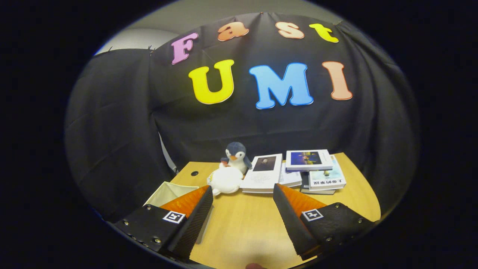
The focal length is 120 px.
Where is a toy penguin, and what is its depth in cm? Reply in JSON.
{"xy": [238, 161], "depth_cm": 61.4}
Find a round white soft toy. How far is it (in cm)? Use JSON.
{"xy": [224, 178], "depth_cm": 52.3}
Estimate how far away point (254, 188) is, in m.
0.464
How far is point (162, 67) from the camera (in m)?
0.691
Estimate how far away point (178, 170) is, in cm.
112.1
